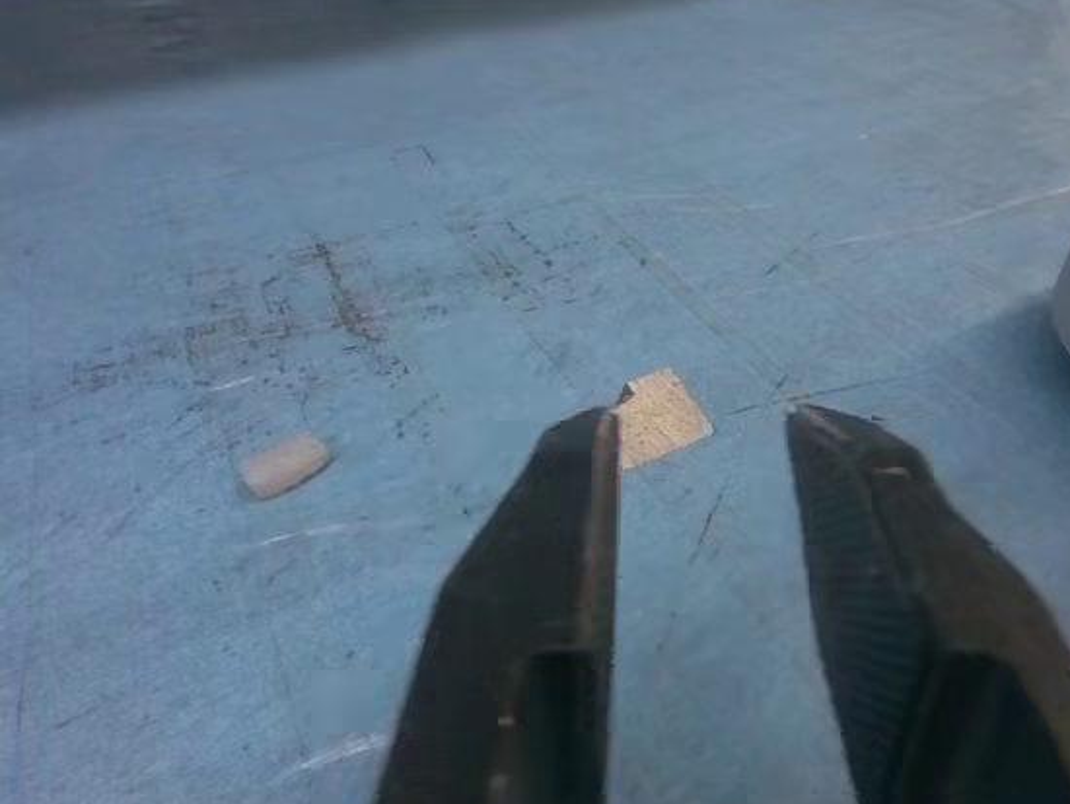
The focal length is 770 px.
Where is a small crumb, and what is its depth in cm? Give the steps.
Pixel: (283, 464)
Endpoints: (244, 486), (327, 444)
Apparent span = √((327 - 244)² + (486 - 444)²) = 93 px
Real span ≈ 1.9 cm
Depth = focal length · real span / apparent span = 770 · 1.9 / 93 = 15.7 cm
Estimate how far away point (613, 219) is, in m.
0.242
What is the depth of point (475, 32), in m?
0.392
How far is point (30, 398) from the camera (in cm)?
18.2
